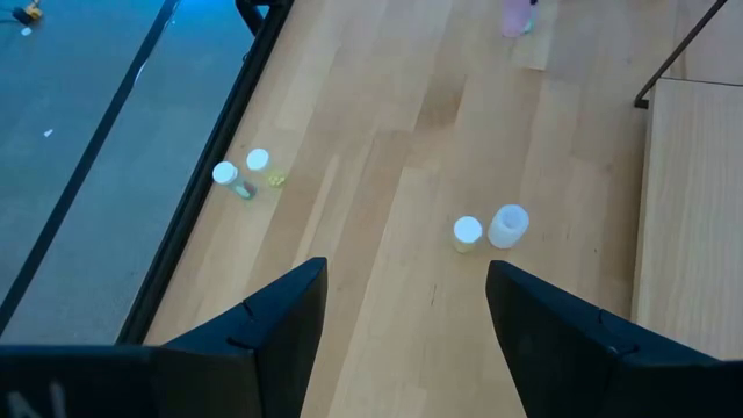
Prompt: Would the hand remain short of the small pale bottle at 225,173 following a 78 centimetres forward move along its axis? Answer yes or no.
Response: No

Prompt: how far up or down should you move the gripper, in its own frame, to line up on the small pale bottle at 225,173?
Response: Down by 5.0 centimetres

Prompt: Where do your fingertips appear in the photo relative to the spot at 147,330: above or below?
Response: Above

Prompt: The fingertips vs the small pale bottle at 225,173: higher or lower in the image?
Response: Lower

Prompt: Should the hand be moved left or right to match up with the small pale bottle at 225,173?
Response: Left

